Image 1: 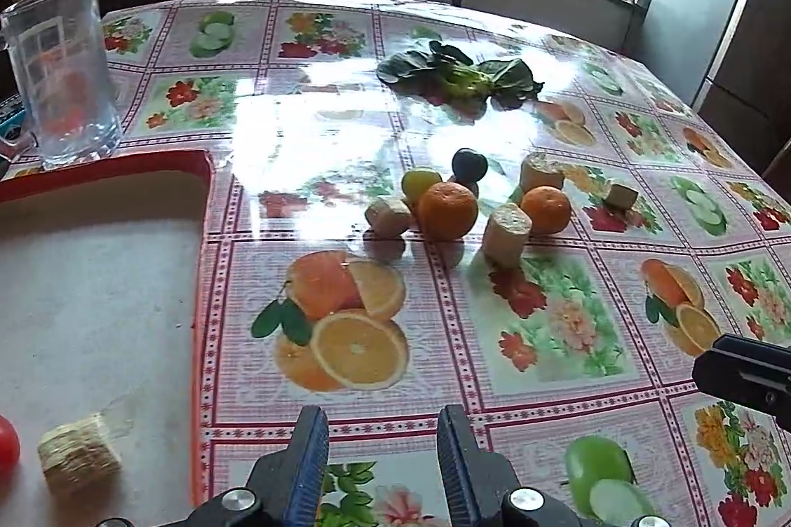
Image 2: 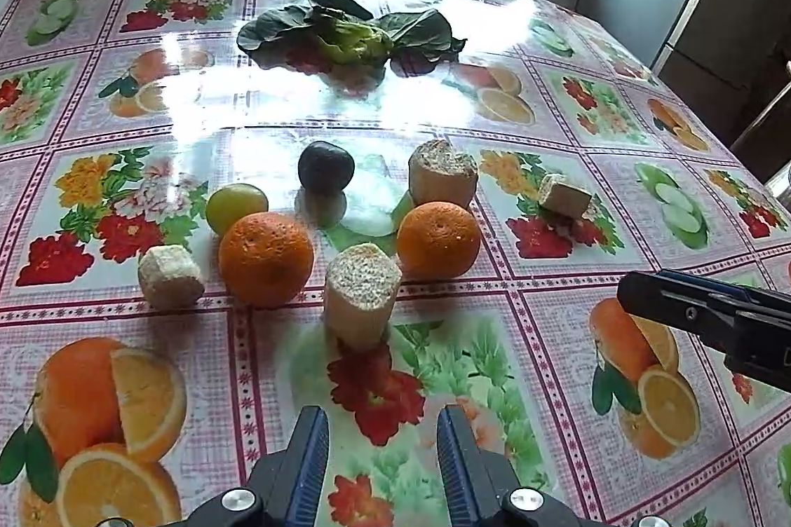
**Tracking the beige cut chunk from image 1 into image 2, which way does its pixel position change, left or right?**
left

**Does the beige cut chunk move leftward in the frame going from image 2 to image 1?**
no

